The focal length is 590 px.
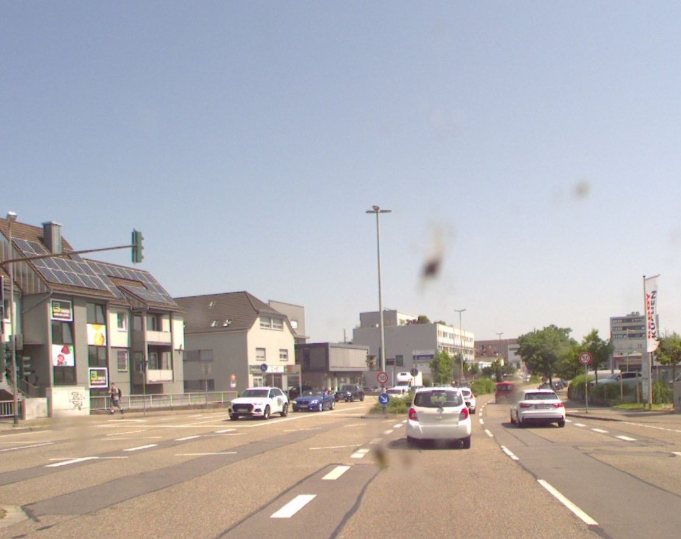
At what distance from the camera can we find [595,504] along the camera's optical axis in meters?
6.91

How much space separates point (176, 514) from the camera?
7.06 m

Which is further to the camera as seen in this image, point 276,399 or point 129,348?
point 129,348

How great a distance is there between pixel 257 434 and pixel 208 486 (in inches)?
412

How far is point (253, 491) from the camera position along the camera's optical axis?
8544 millimetres

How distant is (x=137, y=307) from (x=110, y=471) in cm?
3945

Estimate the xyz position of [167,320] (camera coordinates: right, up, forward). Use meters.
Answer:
(-14.77, -4.56, 52.70)

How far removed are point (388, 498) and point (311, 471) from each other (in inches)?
121

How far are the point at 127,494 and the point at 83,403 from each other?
94.3 ft

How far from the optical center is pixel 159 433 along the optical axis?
841 inches

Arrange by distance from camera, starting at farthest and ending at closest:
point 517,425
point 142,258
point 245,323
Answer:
point 245,323 > point 142,258 > point 517,425

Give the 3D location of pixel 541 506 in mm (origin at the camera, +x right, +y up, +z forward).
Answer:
(2543, -2930, 6910)

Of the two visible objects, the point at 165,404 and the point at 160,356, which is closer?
the point at 165,404

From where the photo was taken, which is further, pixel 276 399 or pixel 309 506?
pixel 276 399

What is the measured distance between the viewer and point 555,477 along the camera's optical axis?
896 centimetres

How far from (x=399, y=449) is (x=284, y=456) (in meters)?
2.86

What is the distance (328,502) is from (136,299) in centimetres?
4404

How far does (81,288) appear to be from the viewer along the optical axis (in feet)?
138

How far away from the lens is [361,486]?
28.9 feet

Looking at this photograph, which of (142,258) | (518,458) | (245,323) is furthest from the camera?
(245,323)

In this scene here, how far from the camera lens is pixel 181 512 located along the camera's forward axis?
7258 millimetres

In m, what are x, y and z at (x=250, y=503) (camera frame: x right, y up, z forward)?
(-1.22, -3.07, 7.63)

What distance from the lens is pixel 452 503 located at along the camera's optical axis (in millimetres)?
7209
